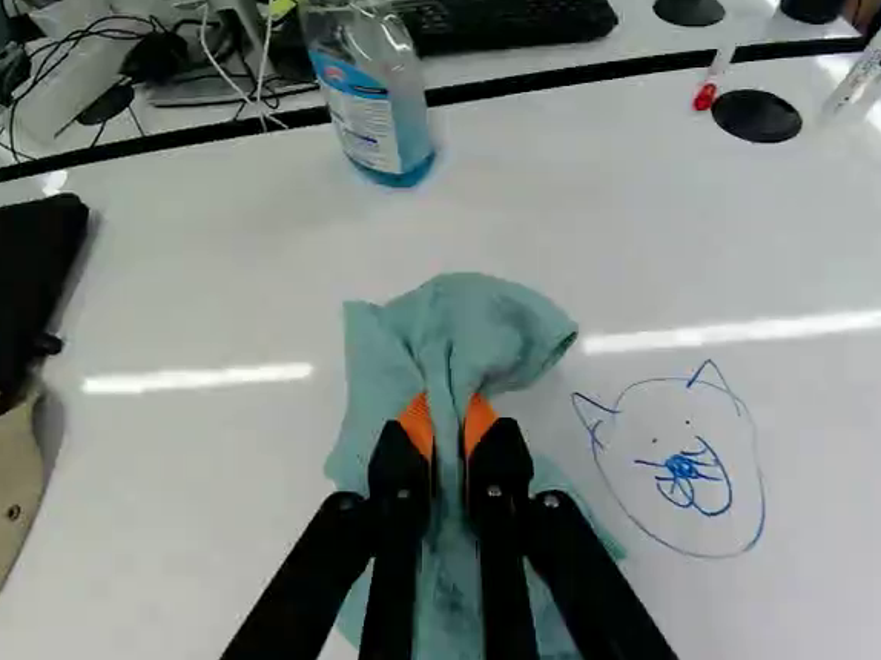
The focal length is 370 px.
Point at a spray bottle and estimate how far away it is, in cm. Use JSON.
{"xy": [378, 92], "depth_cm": 30.7}
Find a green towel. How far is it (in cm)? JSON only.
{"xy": [470, 324], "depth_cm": 19.3}
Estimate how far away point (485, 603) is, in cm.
9.3
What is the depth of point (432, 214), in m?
0.372
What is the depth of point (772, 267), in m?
0.308
